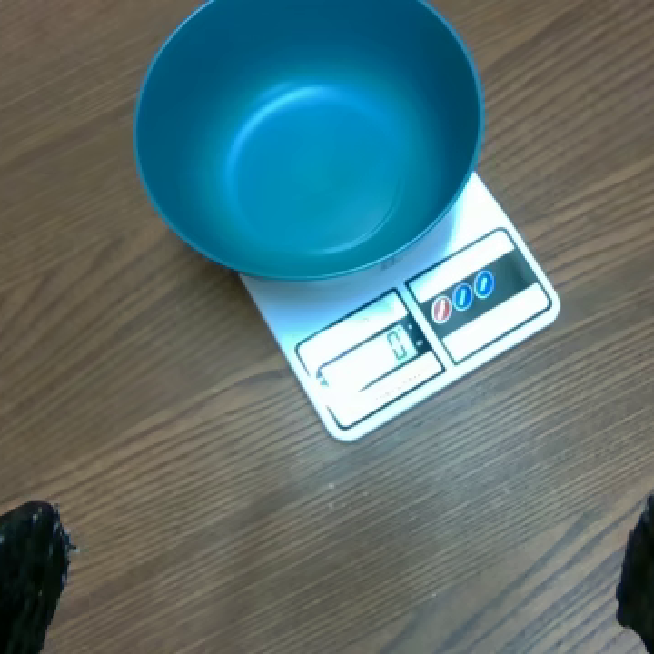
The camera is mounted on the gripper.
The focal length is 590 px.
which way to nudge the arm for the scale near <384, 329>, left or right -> Right.
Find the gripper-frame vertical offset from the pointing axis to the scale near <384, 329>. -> 7.6 cm down.
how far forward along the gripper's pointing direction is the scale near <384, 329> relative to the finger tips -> 23.1 cm.
